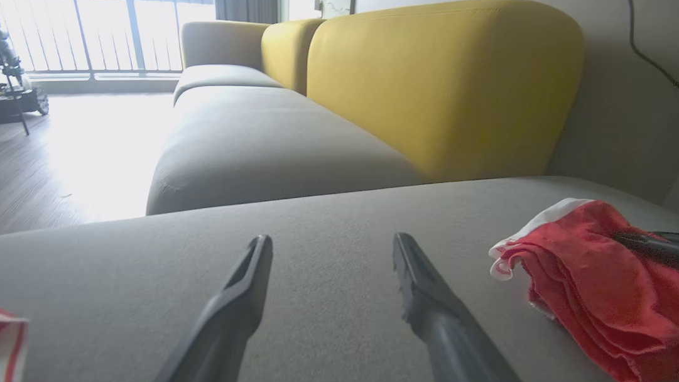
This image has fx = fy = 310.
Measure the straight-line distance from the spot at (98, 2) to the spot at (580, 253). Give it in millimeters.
3918 millimeters
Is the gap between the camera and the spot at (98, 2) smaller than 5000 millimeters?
yep
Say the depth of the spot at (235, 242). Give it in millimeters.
306 millimeters
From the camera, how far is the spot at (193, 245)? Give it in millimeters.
300 millimeters
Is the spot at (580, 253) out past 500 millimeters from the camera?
nope
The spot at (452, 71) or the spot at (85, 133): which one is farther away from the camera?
the spot at (85, 133)
